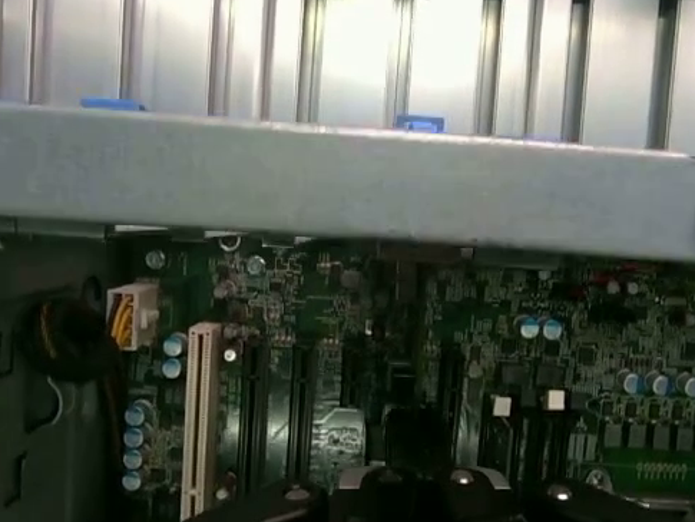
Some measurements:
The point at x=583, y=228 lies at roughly 8 centimeters from the camera.
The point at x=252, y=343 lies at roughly 23 centimeters from the camera.
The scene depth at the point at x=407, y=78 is 25 centimeters.
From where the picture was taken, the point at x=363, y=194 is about 8 centimeters away.
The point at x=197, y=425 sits 23 centimeters from the camera.
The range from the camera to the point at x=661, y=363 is 23 centimeters.
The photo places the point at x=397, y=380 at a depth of 24 centimeters.
